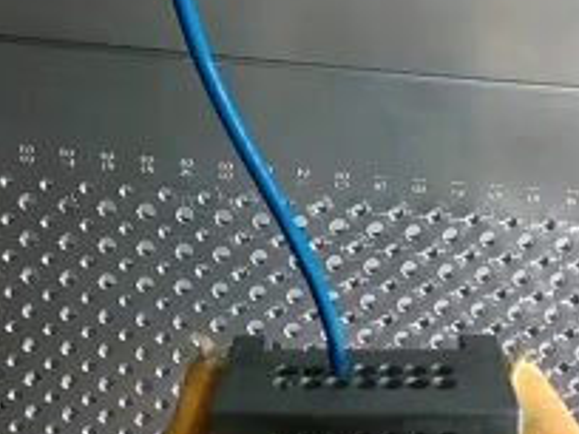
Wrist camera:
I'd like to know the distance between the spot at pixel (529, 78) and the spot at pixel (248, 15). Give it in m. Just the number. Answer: 0.141
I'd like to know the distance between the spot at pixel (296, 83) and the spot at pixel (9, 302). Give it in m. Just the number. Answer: 0.193
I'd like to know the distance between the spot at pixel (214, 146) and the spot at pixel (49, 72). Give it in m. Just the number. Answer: 0.087
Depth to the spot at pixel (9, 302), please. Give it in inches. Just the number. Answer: 18.4
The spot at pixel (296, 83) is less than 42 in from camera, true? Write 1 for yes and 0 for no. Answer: 1
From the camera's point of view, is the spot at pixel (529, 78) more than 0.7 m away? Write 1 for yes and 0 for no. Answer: 0
